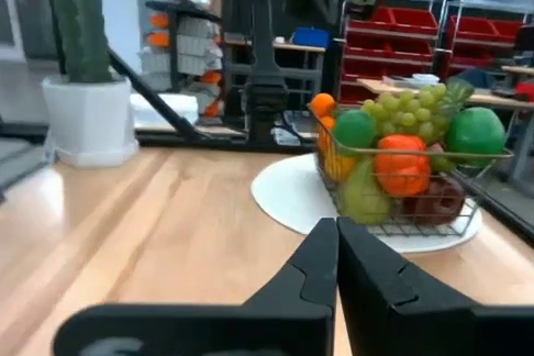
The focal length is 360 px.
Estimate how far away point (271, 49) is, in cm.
69.6
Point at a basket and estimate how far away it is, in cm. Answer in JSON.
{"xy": [437, 212], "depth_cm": 46.3}
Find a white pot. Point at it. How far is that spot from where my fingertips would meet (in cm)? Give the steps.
Where the fingertips would meet: pixel (333, 230), depth ≈ 10.9 cm
White pot: pixel (91, 130), depth ≈ 57.7 cm
Ahead = object depth - fingertip depth = 57.7 - 10.9 = 46.8 cm
Right of the fingertips ≈ -34.9 cm
Down from the fingertips ≈ -8.4 cm
Total distance = √(ahead² + right² + down²) = √(46.8² + (-34.9)² + (-8.4)²) = 59.0 cm
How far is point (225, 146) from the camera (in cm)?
71.4
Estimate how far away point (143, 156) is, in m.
0.657
